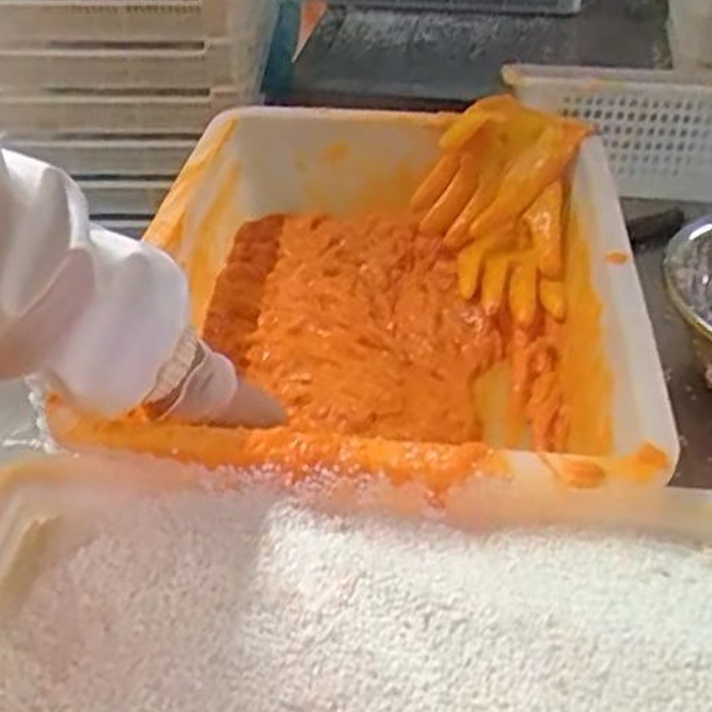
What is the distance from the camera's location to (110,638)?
0.458 m

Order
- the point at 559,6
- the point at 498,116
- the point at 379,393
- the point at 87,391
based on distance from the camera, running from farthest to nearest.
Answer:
the point at 559,6, the point at 498,116, the point at 379,393, the point at 87,391

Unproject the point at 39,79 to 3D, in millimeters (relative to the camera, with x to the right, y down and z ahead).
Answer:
(-425, -371, 1190)

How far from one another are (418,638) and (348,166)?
2.092ft

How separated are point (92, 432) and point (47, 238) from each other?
0.432 feet

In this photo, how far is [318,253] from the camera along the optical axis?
0.866 meters

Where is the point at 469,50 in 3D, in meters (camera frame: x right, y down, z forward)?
(0.206, -0.553, 1.597)

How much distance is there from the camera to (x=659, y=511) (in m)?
0.503

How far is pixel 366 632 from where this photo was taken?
43.8 centimetres

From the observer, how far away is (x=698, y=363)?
74.3cm

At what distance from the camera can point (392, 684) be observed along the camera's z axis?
42.1cm

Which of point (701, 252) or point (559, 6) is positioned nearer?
point (701, 252)

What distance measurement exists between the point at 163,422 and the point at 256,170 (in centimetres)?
54.6

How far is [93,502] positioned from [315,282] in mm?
365

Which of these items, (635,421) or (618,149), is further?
(618,149)

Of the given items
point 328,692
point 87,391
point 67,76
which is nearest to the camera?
point 328,692

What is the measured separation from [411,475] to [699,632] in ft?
0.566

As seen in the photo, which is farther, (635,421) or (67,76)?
(67,76)

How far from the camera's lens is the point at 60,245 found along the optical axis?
1.463 ft

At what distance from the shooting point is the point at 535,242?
858 mm

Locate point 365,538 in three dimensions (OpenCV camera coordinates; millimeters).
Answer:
(5, 103, 489)

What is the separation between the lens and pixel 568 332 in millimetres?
792

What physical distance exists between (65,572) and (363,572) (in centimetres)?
17.3
